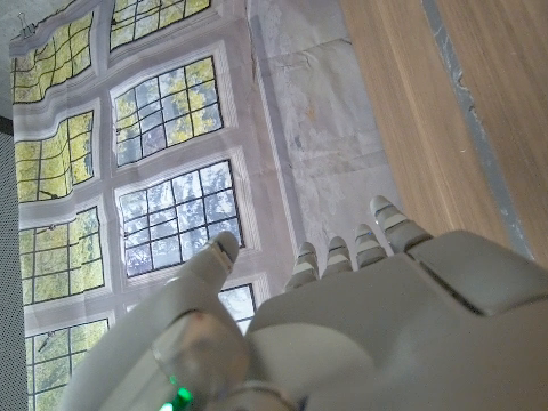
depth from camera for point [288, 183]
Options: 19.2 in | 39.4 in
19.2 in

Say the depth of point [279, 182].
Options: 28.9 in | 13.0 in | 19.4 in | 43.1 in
19.4 in

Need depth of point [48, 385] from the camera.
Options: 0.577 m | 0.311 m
0.577 m

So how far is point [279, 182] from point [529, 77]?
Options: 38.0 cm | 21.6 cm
38.0 cm

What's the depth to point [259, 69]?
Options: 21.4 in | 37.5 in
21.4 in

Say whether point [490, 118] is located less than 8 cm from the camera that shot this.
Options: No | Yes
No

